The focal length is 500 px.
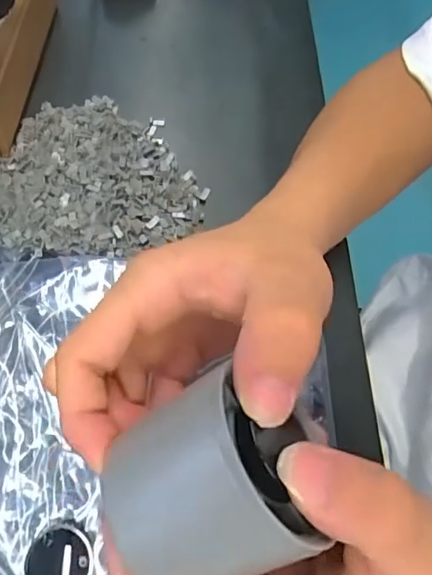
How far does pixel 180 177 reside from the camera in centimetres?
33.7

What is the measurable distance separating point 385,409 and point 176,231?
0.25m

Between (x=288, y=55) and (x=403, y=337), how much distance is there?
10.02 inches

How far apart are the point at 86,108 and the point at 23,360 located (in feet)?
0.60

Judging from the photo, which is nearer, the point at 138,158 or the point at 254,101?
the point at 138,158

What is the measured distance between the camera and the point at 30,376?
0.913ft

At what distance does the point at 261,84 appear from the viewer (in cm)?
38.4

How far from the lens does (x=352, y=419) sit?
0.29m

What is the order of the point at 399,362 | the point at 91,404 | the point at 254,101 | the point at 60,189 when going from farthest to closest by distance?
the point at 399,362 → the point at 254,101 → the point at 60,189 → the point at 91,404

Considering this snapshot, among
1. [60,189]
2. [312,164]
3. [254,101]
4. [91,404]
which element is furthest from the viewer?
[254,101]

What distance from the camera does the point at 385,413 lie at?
0.45 metres

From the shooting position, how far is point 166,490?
161 millimetres

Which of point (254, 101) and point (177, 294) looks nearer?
point (177, 294)

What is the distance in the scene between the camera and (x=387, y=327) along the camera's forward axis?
46.4 cm

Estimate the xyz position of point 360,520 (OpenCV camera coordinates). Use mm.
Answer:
(38, 62, 152)

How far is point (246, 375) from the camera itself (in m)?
0.16

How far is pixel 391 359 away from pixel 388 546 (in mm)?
320

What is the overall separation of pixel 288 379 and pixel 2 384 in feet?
0.60

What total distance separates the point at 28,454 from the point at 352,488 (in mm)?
180

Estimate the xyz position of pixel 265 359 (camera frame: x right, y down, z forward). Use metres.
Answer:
(0.014, 0.021, 0.157)

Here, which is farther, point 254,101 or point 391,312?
point 391,312

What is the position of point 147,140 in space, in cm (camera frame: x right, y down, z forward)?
(-4.9, -10.5, 34.3)

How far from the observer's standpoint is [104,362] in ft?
0.61
